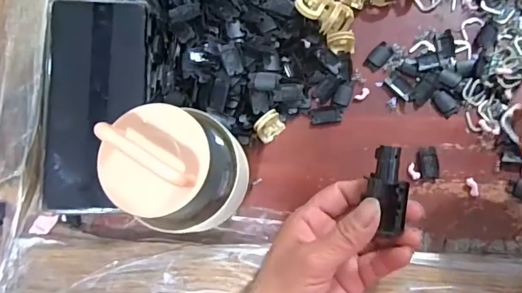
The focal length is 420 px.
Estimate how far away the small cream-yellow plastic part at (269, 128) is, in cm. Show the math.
Edges: (256, 137), (280, 115)
Actual size ≈ 2.5 cm
Size in pixels = √((280 − 256)² + (137 − 115)²) = 33 px
Distance = focal length × actual size / size in pixels = 420 × 2.5 / 33 = 31.8 cm
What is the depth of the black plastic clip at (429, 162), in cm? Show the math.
Edges: (429, 146), (431, 181)
Actual size ≈ 2.7 cm
Size in pixels = √((431 − 429)² + (181 − 146)²) = 35 px
Distance = focal length × actual size / size in pixels = 420 × 2.7 / 35 = 32.4 cm
